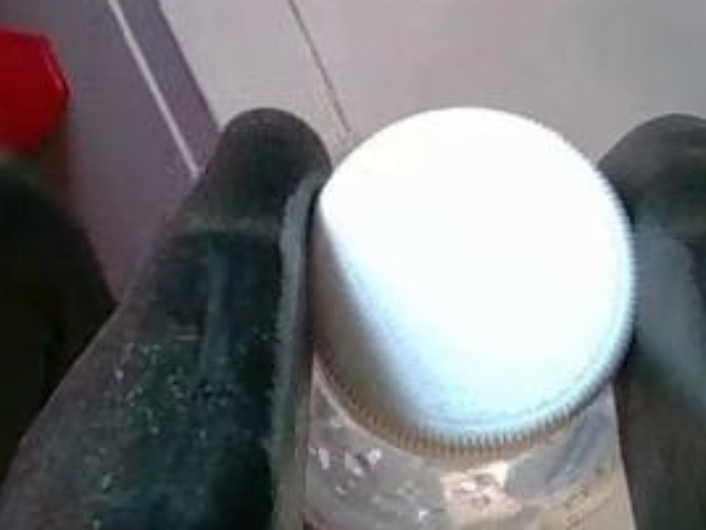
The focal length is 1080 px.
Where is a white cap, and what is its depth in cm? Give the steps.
Position in the image: (472, 251)
Edges: (471, 109), (471, 452)
Apparent size = 452 − 109 = 343 px
True size ≈ 2.7 cm
Distance from the camera = focal length × true size ÷ apparent size = 1080 × 2.7 ÷ 343 = 8.5 cm
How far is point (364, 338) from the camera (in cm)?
8.2
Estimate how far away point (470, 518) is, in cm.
10.0
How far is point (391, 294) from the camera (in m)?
0.08
